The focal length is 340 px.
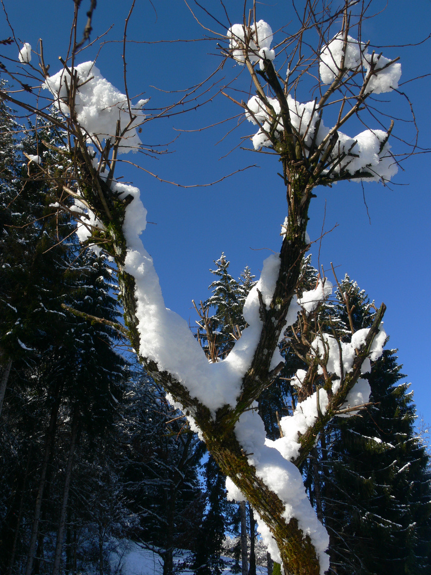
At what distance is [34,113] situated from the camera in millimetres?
1918

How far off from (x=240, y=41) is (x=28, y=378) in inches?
420

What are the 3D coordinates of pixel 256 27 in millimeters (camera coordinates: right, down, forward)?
(360, -2271, 2930)

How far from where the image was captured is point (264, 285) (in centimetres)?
268

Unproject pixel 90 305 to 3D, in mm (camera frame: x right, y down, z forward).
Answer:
(-4231, 602, 11320)

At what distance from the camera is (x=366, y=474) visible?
11562mm

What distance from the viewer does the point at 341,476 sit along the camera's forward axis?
11016mm

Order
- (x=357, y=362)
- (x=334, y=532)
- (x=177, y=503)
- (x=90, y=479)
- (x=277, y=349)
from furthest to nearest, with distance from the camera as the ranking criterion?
1. (x=177, y=503)
2. (x=90, y=479)
3. (x=334, y=532)
4. (x=357, y=362)
5. (x=277, y=349)

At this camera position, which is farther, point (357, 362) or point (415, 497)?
point (415, 497)

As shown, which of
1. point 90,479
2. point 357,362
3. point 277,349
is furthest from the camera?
point 90,479

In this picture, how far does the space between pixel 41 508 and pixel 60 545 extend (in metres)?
2.05

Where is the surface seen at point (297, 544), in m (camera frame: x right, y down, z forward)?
(0.56, 1.77, 2.30)

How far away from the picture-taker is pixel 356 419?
11.4 metres

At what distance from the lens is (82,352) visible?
1087 cm

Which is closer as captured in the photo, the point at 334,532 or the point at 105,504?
the point at 334,532

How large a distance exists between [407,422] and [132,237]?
1357 centimetres

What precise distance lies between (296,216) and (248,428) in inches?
67.3

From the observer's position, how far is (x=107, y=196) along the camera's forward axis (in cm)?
263

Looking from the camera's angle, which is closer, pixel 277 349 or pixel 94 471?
pixel 277 349

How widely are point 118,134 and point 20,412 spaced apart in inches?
412

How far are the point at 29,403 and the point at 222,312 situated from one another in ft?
24.0

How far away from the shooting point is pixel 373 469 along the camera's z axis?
1154 centimetres

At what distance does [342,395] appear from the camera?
3.54 meters
